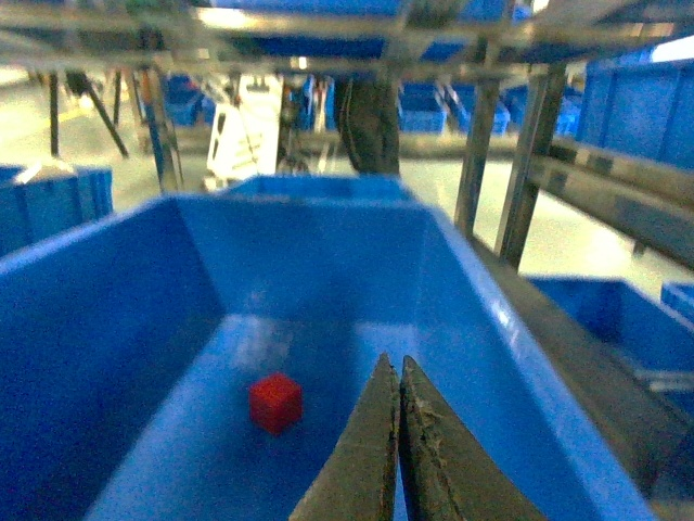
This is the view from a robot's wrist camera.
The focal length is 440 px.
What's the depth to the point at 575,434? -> 6.6 inches
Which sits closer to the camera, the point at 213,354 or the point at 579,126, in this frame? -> the point at 213,354
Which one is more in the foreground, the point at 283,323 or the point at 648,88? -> the point at 283,323
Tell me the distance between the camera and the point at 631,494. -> 5.7 inches
